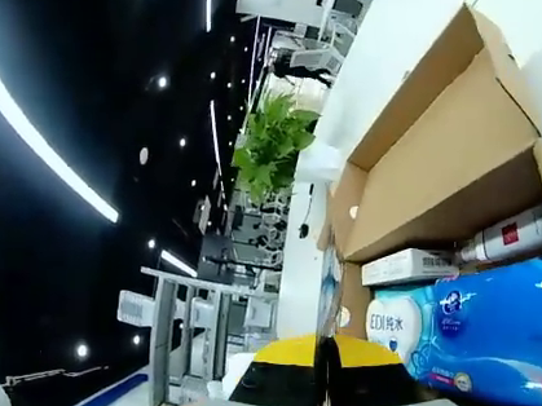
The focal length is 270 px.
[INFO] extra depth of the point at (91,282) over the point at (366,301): 200.6 centimeters.
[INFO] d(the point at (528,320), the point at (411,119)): 26.1 centimeters.
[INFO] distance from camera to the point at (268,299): 226.5 centimeters.
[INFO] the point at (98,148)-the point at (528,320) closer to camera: The point at (528,320).
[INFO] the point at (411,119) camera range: 28.5 centimeters.
